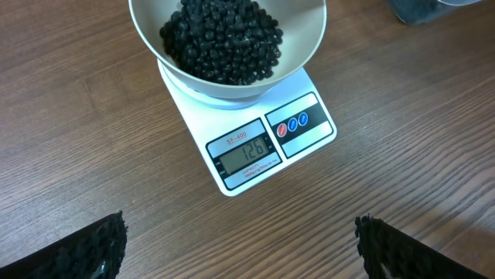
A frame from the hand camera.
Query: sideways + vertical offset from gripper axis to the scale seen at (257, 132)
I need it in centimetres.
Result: right by 0.9 cm / down by 4.2 cm
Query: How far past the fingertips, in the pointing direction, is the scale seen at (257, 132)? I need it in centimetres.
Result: roughly 18.0 cm
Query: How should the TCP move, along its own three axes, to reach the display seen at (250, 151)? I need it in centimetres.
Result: right by 0.2 cm / down by 5.8 cm / forward by 16.8 cm
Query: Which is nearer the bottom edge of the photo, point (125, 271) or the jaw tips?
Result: point (125, 271)
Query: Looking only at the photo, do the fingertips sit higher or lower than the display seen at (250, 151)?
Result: lower
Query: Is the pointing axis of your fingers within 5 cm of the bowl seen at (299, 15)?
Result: no
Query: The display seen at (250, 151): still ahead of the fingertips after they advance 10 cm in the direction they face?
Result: yes
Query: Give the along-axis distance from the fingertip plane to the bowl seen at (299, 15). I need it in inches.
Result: roughly 8.6 in
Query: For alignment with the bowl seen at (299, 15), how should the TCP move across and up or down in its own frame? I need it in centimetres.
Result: right by 5.3 cm / up by 7.4 cm
